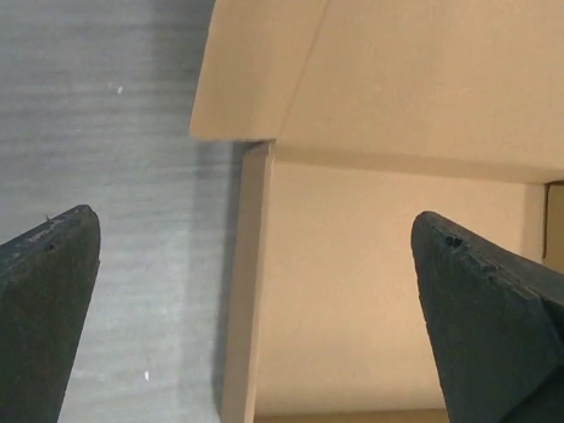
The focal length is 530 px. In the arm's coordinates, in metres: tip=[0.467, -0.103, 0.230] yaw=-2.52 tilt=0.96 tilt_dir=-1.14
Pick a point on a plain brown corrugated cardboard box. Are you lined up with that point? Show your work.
Plain brown corrugated cardboard box: pixel (487, 14)
Going straight down, the gripper lands at: (175, 200)
Gap right in the image ~ 0.137 m
Gap up in the image ~ 0.093 m
Image right, in the arm's axes = (cos(yaw), sin(yaw)) = (cos(-2.52), sin(-2.52)) = (-0.813, -0.582)
Image up, in the arm's axes = (-sin(yaw), cos(yaw)) = (0.582, -0.813)
Move = gap right * image right + gap up * image up = 0.137 * (-0.813, -0.582) + 0.093 * (0.582, -0.813) = (-0.057, -0.155) m
Target = tip + move = (0.467, -0.103) + (-0.057, -0.155) = (0.410, -0.258) m
Distance to move = sqrt((-0.057)**2 + (-0.155)**2) = 0.165 m
Lined up (within 0.02 m)? 0.165 >= 0.02, so no
